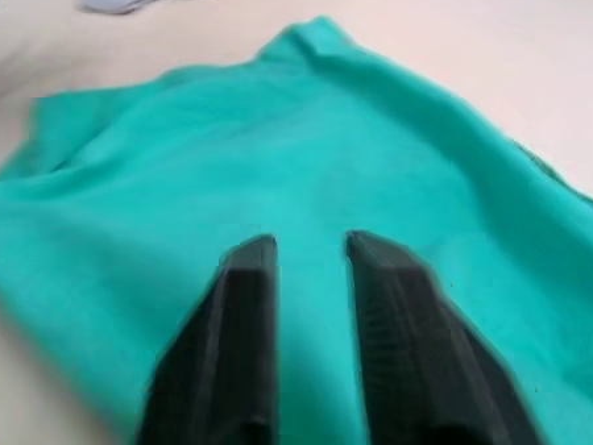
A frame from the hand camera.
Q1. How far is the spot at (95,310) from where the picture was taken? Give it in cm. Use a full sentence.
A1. The depth of the spot at (95,310) is 16.7 centimetres.

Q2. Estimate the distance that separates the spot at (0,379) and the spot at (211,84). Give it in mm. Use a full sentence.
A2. The Euclidean distance from the spot at (0,379) to the spot at (211,84) measures 185 millimetres.

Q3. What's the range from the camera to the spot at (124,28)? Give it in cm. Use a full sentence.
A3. The spot at (124,28) appears at a camera distance of 40.0 centimetres.

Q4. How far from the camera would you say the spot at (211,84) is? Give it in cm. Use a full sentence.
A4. The distance from the camera to the spot at (211,84) is 29.2 centimetres.

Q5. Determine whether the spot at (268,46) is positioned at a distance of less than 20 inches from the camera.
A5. Yes

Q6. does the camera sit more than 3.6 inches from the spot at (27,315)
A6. Yes

